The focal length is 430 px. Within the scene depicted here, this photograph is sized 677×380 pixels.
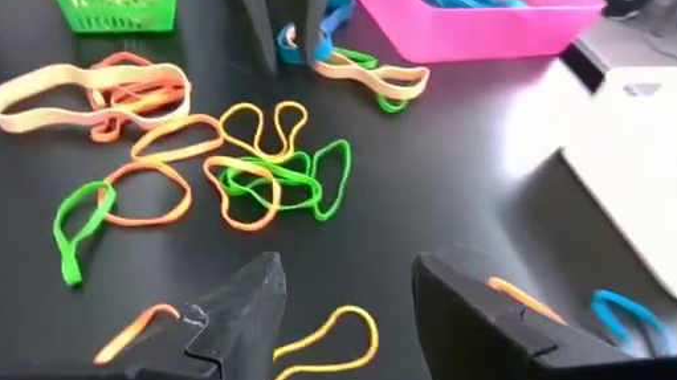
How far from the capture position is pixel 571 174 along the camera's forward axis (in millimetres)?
413

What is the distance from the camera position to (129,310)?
24.2cm

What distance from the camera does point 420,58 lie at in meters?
0.472

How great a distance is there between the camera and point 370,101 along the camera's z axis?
1.369ft

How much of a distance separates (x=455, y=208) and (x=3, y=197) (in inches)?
12.76

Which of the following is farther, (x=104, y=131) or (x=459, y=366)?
(x=104, y=131)

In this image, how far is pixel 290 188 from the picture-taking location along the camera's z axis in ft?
1.070

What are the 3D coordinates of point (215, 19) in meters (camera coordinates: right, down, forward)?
(-0.130, -0.180, 0.451)

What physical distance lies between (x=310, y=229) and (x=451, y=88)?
0.246 meters

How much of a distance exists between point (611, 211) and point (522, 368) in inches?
15.01

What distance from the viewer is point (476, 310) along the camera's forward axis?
74 millimetres

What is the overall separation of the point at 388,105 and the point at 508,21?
0.167m

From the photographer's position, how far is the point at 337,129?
15.04 inches

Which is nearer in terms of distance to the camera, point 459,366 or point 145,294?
point 459,366

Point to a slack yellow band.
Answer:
(322, 347)

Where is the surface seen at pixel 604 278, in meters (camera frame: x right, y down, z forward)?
(0.204, 0.069, 0.340)

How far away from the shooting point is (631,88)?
410mm

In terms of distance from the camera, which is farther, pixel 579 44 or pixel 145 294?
pixel 579 44
